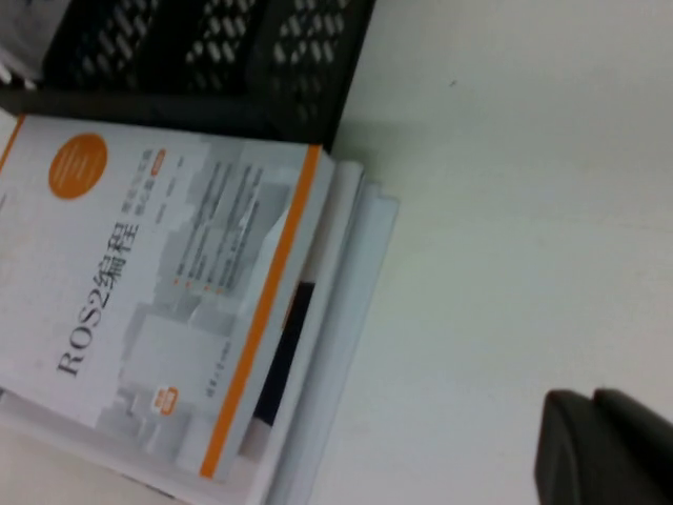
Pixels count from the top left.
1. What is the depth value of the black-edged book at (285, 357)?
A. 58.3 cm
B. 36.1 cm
B. 36.1 cm
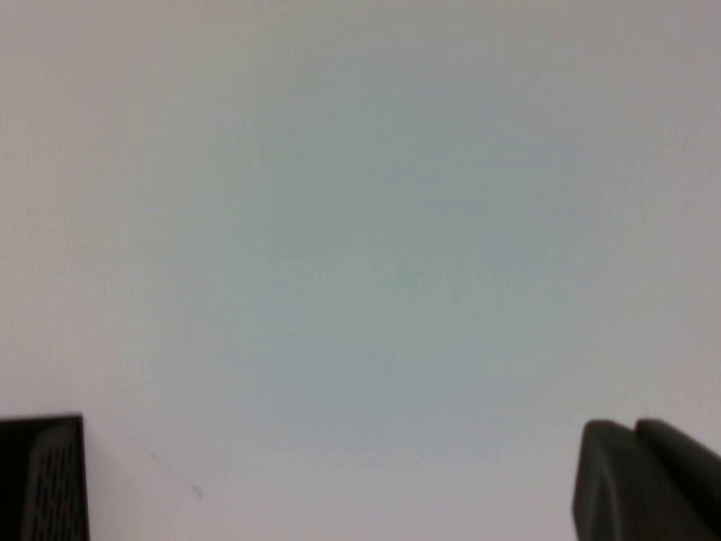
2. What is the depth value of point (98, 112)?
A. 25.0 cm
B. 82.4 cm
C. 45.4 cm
C. 45.4 cm
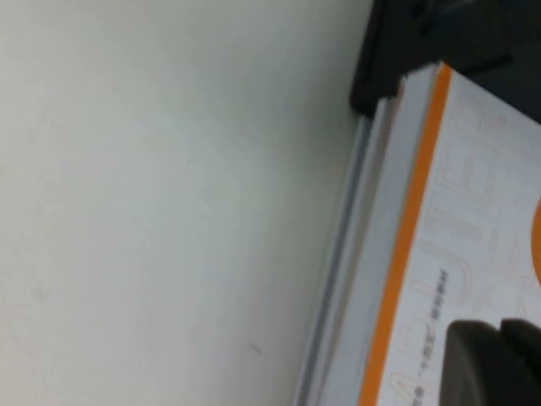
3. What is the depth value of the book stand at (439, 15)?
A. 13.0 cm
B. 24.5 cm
B. 24.5 cm
